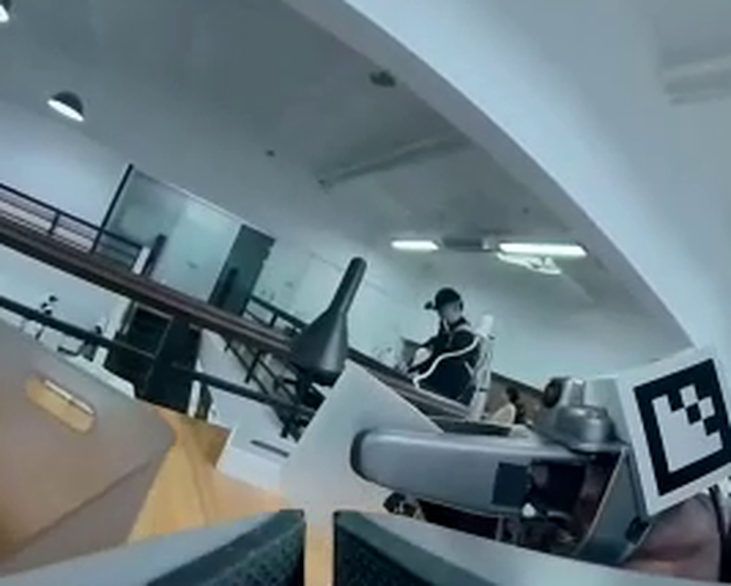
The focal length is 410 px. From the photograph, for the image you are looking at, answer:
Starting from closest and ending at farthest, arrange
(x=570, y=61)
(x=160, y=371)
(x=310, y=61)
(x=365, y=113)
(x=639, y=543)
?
(x=639, y=543), (x=160, y=371), (x=570, y=61), (x=310, y=61), (x=365, y=113)

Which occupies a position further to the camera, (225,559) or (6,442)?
(6,442)

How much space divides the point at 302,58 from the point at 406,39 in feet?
9.263

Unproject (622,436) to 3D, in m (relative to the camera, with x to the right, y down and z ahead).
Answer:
(0.123, 0.067, 0.176)

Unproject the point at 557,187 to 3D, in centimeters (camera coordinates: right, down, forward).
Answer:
(93.4, -51.3, 191.6)

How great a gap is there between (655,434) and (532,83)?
202.9 centimetres

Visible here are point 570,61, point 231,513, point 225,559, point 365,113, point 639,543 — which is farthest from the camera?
point 365,113

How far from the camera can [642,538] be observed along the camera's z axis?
161 millimetres

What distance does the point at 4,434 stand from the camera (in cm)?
27.4

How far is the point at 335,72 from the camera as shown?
3.825 metres

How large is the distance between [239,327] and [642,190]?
8.185ft

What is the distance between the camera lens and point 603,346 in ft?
15.395

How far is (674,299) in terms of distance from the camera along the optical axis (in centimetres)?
265.1

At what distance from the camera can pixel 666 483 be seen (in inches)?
6.31

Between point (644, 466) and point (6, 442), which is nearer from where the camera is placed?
point (644, 466)

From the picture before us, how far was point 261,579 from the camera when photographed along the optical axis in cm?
8.2

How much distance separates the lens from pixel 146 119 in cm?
511.1

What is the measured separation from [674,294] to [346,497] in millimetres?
3311

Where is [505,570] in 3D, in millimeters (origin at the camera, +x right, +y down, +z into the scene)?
(28, 53, 69)

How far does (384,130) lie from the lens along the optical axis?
15.142 feet

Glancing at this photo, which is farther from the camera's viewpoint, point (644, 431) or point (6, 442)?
point (6, 442)

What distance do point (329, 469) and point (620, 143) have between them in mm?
2677

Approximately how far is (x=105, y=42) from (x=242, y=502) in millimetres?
5738
